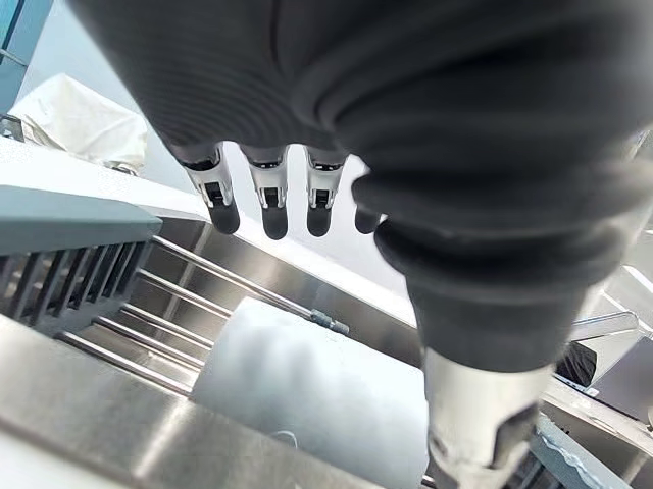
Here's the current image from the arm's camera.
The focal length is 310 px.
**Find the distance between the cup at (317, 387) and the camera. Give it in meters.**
around 0.161 m

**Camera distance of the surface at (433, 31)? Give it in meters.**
around 0.044 m

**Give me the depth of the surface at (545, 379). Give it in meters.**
around 0.074 m

